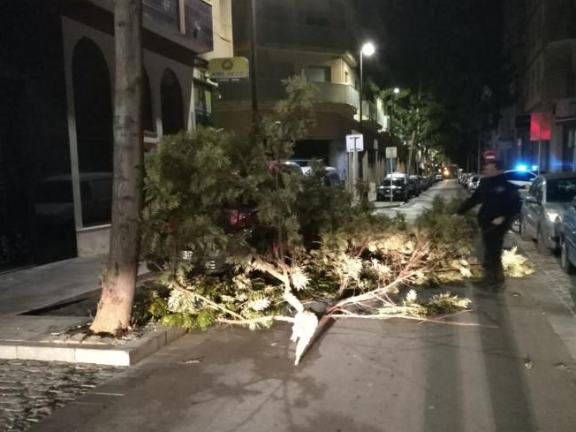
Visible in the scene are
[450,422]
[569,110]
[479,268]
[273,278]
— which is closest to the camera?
[450,422]

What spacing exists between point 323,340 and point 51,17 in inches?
371

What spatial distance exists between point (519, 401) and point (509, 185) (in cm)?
464

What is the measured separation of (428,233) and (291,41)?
1251 inches

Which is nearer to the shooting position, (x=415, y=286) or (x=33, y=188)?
(x=415, y=286)

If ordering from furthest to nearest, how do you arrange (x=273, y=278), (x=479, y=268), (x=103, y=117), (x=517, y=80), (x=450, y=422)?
(x=517, y=80), (x=103, y=117), (x=479, y=268), (x=273, y=278), (x=450, y=422)

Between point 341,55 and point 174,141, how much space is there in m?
34.1

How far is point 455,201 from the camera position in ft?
29.3

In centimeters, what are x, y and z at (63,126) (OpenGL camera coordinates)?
(-458, 181, -1284)

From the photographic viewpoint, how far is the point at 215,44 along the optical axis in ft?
67.0

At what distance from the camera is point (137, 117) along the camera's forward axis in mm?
6709

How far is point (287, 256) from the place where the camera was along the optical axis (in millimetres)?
8023

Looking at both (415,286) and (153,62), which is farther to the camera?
(153,62)

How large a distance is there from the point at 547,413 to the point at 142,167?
15.2 ft

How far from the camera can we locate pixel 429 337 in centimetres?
683

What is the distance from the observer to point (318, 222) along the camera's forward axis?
336 inches

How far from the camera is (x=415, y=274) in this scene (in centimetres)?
822

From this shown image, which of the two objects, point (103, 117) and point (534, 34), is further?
point (534, 34)

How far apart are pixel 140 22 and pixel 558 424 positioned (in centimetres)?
557

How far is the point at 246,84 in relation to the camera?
118ft

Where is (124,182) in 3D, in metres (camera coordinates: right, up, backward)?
(-1.75, 0.36, -6.70)

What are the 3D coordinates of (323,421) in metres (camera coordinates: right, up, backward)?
(0.27, -1.55, -4.62)

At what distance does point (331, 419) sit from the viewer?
466 centimetres
